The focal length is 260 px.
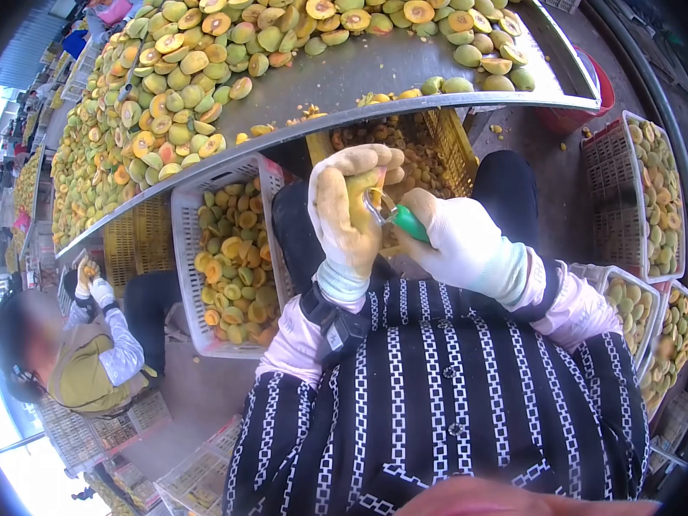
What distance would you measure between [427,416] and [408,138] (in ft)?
2.663

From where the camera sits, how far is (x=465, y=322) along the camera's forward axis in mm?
257

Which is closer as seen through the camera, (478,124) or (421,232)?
(421,232)

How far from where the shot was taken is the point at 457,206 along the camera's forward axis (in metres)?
0.210

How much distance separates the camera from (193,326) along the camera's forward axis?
2.310ft

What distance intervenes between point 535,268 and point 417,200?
12.9 cm

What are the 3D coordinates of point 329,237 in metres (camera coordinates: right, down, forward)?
(-0.012, -0.018, 0.221)

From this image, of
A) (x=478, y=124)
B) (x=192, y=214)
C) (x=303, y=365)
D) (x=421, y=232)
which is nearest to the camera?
(x=421, y=232)

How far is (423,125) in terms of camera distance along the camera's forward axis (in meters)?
0.784

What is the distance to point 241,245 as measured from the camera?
0.697 m

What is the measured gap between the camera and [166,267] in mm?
973

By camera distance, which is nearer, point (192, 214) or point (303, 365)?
point (303, 365)

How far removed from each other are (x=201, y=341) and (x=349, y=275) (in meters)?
0.690

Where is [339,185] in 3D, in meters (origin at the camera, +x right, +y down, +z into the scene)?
(-0.004, -0.056, 0.197)

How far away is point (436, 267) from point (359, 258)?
0.233 feet

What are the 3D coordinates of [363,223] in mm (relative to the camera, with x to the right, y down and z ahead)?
(16, -29, 218)

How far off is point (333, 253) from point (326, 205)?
0.051 metres

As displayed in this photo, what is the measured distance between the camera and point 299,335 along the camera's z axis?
283 millimetres

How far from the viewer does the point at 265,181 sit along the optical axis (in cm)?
59.7

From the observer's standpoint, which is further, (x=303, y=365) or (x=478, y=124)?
(x=478, y=124)

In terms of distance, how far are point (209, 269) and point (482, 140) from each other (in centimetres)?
96.4

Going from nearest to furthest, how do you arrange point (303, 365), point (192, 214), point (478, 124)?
point (303, 365), point (478, 124), point (192, 214)

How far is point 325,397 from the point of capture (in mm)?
228
